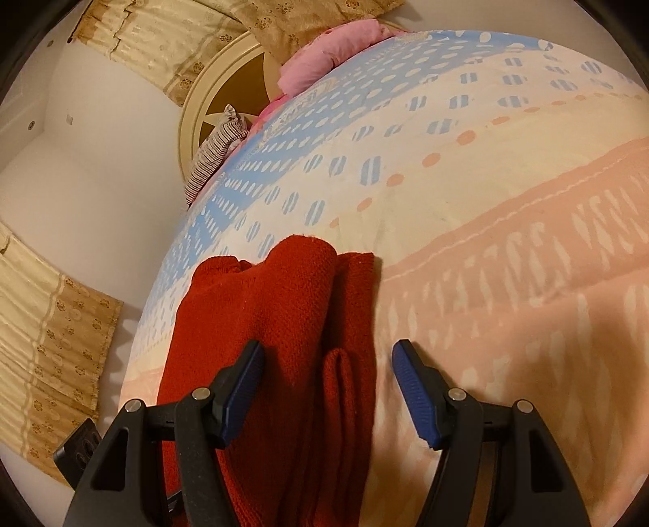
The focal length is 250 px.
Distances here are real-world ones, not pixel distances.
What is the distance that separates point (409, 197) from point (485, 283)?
3.20 inches

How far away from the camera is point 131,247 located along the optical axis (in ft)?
5.305

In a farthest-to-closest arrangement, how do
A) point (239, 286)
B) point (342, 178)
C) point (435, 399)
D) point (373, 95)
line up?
point (373, 95) → point (342, 178) → point (239, 286) → point (435, 399)

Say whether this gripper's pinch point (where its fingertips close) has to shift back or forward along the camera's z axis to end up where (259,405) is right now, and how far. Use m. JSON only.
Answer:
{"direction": "back", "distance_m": 0.028}

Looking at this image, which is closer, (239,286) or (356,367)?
(356,367)

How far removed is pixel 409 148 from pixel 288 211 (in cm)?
14.6

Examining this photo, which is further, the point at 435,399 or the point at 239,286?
the point at 239,286

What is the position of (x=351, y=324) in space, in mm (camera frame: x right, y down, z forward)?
(12, 24, 130)

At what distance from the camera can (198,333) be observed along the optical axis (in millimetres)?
187

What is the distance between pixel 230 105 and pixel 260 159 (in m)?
1.156

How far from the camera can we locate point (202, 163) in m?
1.260

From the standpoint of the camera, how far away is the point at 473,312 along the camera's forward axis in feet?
0.317

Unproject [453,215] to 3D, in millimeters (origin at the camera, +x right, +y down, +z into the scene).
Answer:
(70, -35, 124)

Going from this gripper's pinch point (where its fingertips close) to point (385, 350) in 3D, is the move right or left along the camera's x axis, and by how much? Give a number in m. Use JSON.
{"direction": "right", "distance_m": 0.028}

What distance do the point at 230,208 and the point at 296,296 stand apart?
1.423 ft

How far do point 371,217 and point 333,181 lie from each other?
83 millimetres

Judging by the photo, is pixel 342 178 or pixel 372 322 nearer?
pixel 372 322

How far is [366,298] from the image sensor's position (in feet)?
0.456

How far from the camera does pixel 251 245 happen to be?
0.291m

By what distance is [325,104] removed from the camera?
43.7 centimetres

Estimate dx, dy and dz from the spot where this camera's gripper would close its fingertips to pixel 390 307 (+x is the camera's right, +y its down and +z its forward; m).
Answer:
(0.032, -0.021, 0.001)

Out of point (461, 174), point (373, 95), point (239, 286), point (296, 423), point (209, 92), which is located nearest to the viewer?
point (296, 423)

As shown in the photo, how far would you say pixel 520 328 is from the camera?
0.077 metres

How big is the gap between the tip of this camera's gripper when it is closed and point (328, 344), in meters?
0.003

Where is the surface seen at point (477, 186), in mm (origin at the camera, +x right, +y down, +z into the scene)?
(87, -53, 118)

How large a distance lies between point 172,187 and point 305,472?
88.30 inches

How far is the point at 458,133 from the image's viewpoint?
146mm
